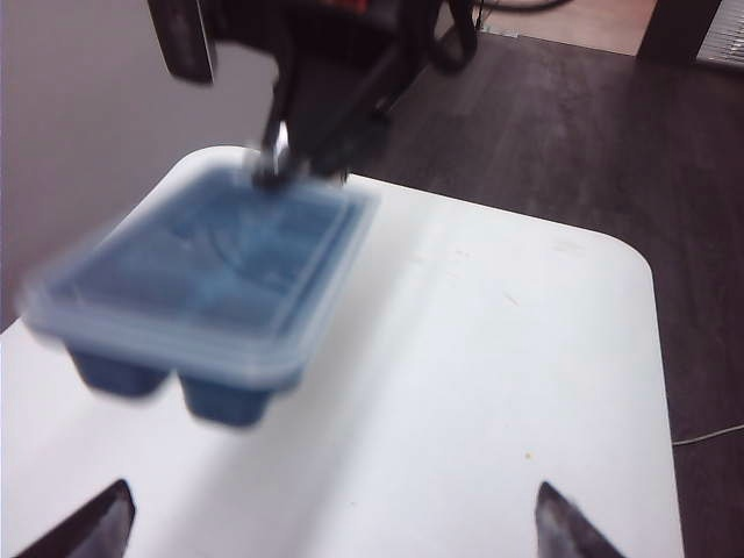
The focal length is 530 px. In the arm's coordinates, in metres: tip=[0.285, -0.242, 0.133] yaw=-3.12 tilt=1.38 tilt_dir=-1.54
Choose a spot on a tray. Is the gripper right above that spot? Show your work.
Tray: at (209, 291)
Going straight down, the gripper lands: below the image
Error right in the image ≈ -0.045 m
Error up in the image ≈ 0.076 m
Image right, in the arm's axes = (cos(yaw), sin(yaw)) = (cos(-3.12), sin(-3.12)) = (-1.000, -0.022)
Image up, in the arm's axes = (-sin(yaw), cos(yaw)) = (0.022, -1.000)
Move = error right × image right + error up × image up = -0.045 × (-1.000, -0.022) + 0.076 × (0.022, -1.000) = (0.047, -0.075) m
New position = tip + move = (0.285, -0.242) + (0.047, -0.075) = (0.332, -0.317) m
Distance to move = √(0.047² + (-0.075)²) = 0.089 m
Lined up (within 0.02 m)? 0.089 ≥ 0.02, so no
